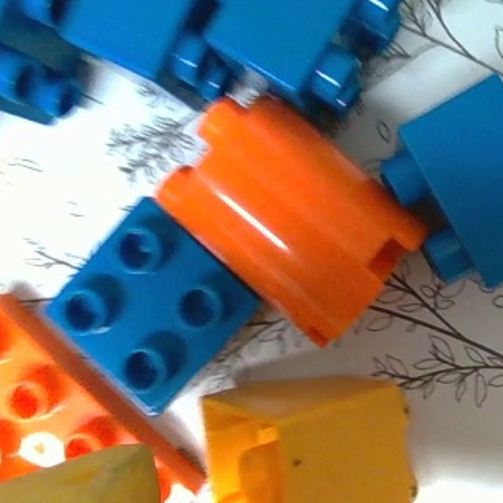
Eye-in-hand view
If this image were rotated a full 360 degrees, on which side of the blue brick located at (150, 308) would the yellow-orange block located at (313, 480) be, right or left? right
Is the orange brick located at (305, 228)'s center x pixel coordinate less than the blue brick located at (150, 308)'s? no
